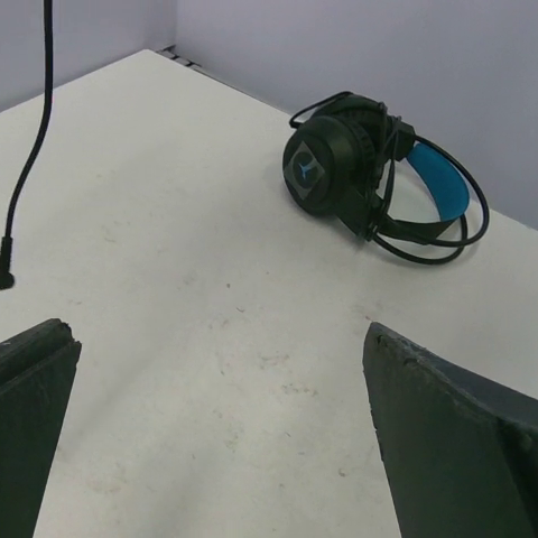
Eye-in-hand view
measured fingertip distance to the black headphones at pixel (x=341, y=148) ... 35.8 centimetres.
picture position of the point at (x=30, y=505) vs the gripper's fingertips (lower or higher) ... Lower.
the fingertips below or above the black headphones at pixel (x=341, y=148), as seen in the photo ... Below.
